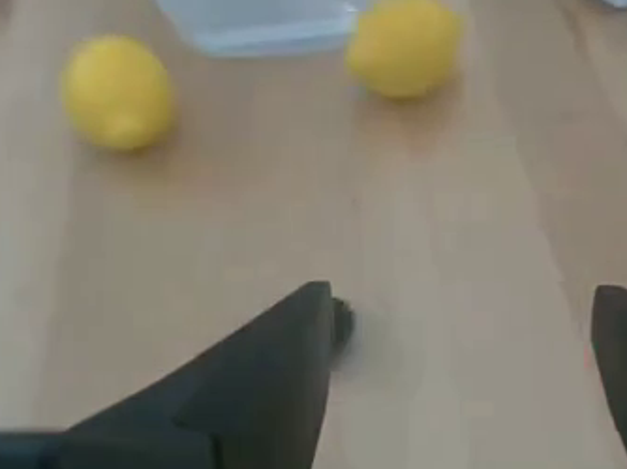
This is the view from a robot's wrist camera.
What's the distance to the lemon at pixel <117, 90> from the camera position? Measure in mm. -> 238 millimetres
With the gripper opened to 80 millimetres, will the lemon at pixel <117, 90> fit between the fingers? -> Yes
